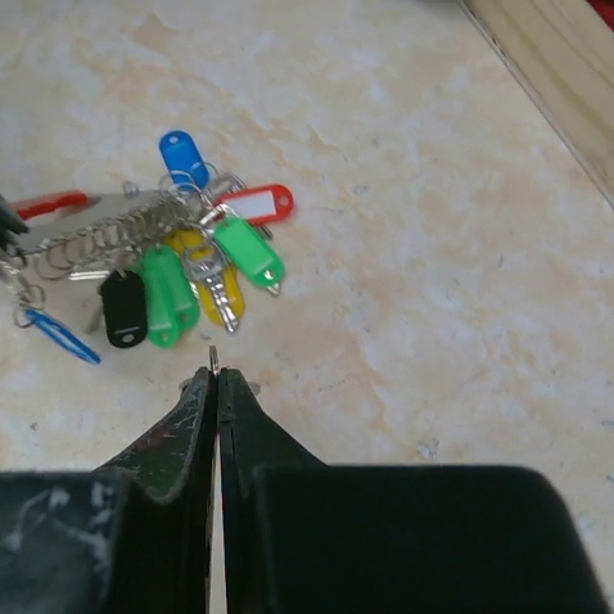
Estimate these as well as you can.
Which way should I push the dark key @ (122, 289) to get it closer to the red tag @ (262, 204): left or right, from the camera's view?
Right
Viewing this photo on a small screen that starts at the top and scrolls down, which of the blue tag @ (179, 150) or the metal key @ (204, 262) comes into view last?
The metal key
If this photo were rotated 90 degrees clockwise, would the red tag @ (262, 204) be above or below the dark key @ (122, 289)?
Below
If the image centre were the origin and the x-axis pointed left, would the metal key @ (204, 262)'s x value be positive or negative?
Positive
